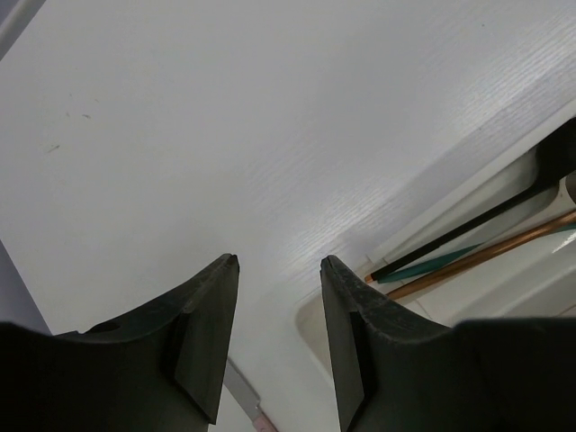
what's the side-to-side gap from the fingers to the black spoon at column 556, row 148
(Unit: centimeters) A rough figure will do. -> Looks like 16 cm to the right.
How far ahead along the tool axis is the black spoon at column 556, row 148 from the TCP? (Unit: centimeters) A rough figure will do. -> 7 cm from the fingertips.
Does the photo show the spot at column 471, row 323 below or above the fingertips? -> In the photo, the spot at column 471, row 323 is below the fingertips.
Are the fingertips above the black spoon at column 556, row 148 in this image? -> No.
